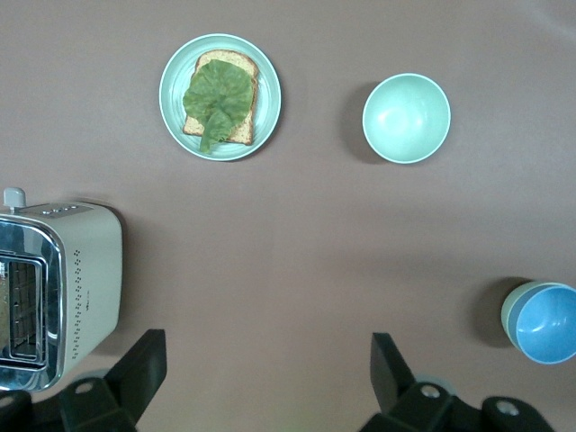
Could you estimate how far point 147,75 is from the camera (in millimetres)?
586

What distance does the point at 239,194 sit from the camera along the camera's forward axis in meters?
0.614

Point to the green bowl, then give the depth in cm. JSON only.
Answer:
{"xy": [509, 311], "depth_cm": 58.4}

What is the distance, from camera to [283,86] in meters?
0.584

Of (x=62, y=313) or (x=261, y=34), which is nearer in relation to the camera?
(x=62, y=313)

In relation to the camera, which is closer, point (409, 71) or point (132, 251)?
point (409, 71)

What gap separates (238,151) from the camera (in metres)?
0.588

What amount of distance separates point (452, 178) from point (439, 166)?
32 mm

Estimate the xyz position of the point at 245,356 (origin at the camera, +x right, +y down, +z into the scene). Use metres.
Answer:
(-0.087, 0.261, 0.662)

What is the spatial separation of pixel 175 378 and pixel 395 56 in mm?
709

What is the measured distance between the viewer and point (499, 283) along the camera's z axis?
2.058ft

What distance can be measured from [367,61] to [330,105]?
9.3 centimetres

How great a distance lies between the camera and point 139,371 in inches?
4.90

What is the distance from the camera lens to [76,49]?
58.2cm

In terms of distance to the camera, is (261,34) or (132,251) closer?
(261,34)

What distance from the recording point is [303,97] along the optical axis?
1.921 feet

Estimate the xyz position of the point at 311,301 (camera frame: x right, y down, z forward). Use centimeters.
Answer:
(3.9, 15.1, 64.1)

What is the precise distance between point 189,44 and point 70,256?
14.58 inches
